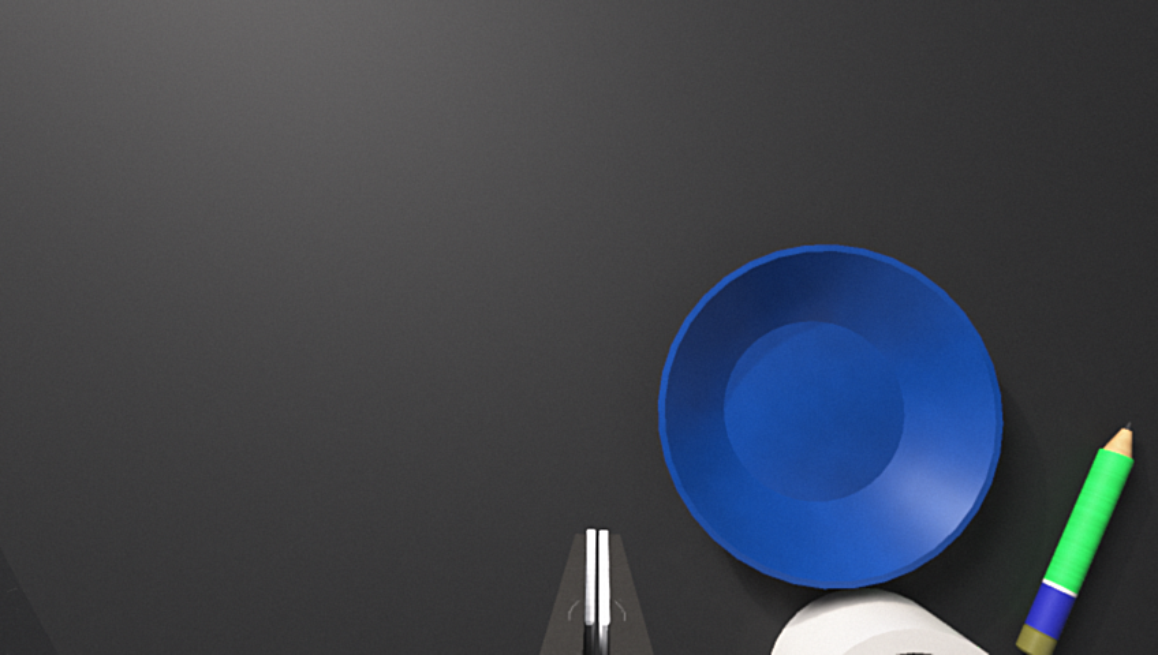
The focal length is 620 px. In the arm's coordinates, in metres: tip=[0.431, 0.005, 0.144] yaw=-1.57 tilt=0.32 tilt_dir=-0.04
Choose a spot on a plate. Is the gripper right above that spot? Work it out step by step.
Plate: at (830, 416)
Spot straight below the gripper: (594, 461)
Gap right in the image ~ 0.114 m
Gap up in the image ~ 0.023 m
Image right, in the arm's axes = (cos(yaw), sin(yaw)) = (cos(-1.57), sin(-1.57)) = (0.001, -1.000)
Image up, in the arm's axes = (-sin(yaw), cos(yaw)) = (1.000, 0.001)
Move = gap right * image right + gap up * image up = 0.114 * (0.001, -1.000) + 0.023 * (1.000, 0.001) = (0.023, -0.114) m
Goal = tip + move = (0.431, 0.005) + (0.023, -0.114) = (0.454, -0.109) m
Distance to move = sqrt(0.023**2 + (-0.114)**2) = 0.116 m
Lined up (within 0.02 m)? 0.116 >= 0.02, so no
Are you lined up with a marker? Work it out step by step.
Marker: at (1078, 546)
Spot straight below the gripper: (594, 461)
Gap right in the image ~ 0.222 m
Gap up in the image ~ -0.035 m
Image right, in the arm's axes = (cos(yaw), sin(yaw)) = (cos(-1.57), sin(-1.57)) = (0.001, -1.000)
Image up, in the arm's axes = (-sin(yaw), cos(yaw)) = (1.000, 0.001)
Move = gap right * image right + gap up * image up = 0.222 * (0.001, -1.000) + (-0.035) * (1.000, 0.001) = (-0.035, -0.222) m
Goal = tip + move = (0.431, 0.005) + (-0.035, -0.222) = (0.396, -0.217) m
Distance to move = sqrt((-0.035)**2 + (-0.222)**2) = 0.225 m
Lined up (within 0.02 m)? 0.225 >= 0.02, so no
